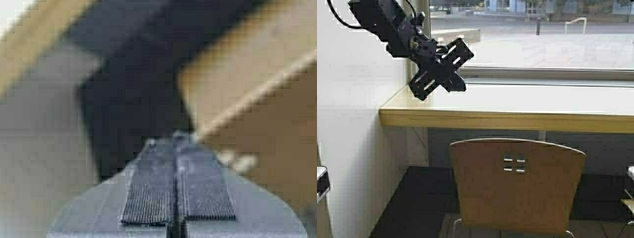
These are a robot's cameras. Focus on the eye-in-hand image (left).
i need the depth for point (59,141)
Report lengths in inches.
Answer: 59.5 in.
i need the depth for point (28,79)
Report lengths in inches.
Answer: 63.3 in.
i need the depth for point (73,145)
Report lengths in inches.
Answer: 60.4 in.
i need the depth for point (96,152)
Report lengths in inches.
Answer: 63.0 in.
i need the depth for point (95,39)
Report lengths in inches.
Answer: 65.6 in.
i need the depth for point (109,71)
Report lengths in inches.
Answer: 68.3 in.
